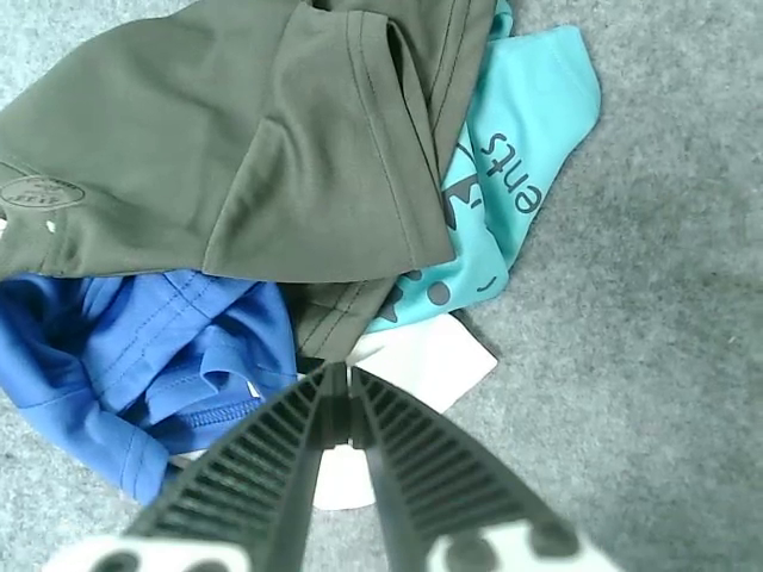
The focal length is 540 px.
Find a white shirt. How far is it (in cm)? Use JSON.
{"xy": [422, 358], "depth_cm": 24.9}
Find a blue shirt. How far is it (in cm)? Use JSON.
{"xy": [131, 358], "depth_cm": 22.0}
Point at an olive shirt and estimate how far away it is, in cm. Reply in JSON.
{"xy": [239, 142], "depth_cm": 24.1}
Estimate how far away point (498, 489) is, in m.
0.087
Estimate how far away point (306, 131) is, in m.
0.234
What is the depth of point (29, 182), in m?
0.223
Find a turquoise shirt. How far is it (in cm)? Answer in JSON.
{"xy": [523, 166], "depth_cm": 25.0}
